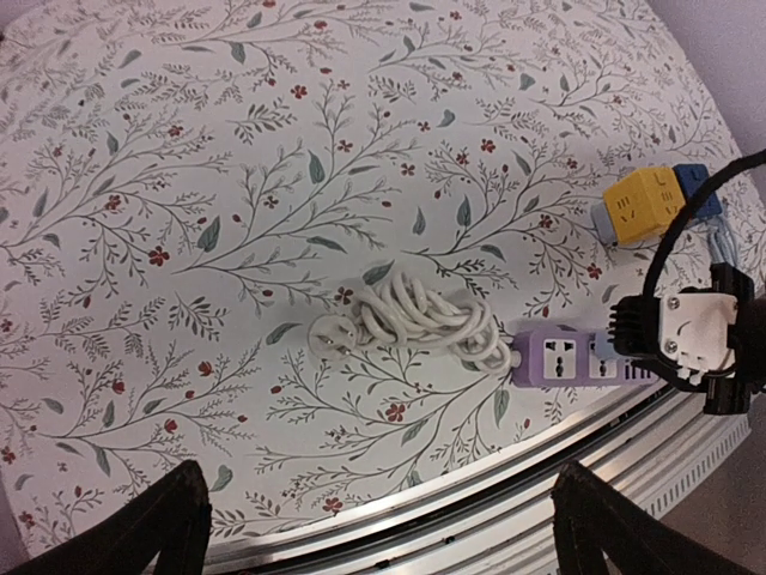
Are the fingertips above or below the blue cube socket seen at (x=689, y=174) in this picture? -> Below.
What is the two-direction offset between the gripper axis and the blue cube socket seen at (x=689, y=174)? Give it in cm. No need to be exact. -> 32 cm to the right; 5 cm up.
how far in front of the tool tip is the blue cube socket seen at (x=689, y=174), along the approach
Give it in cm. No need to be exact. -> 28 cm.
